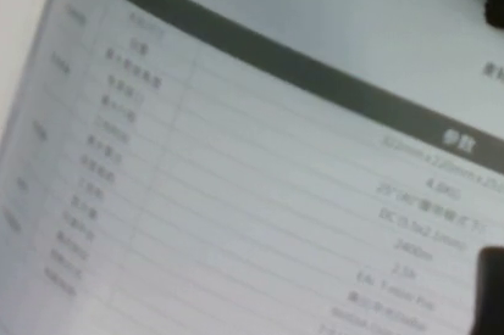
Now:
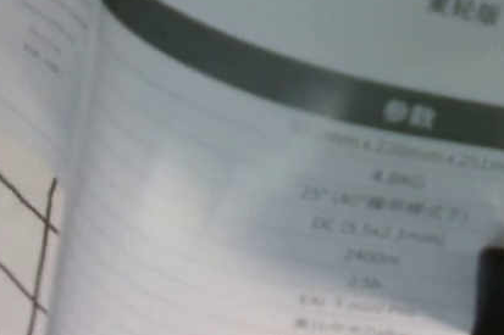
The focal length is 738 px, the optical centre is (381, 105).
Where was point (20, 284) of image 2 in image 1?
out of view
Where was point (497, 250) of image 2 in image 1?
on the gripper
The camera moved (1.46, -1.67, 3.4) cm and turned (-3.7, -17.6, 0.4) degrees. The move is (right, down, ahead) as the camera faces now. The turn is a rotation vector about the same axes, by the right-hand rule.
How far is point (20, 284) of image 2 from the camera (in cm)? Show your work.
Match in image 1: out of view, so can't triangulate
Depth by eye ≈ 28.4 cm
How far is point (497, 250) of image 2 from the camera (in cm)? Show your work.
Match in image 1: it moves with the camera, so can't triangulate
Depth by eye ≈ 11.1 cm
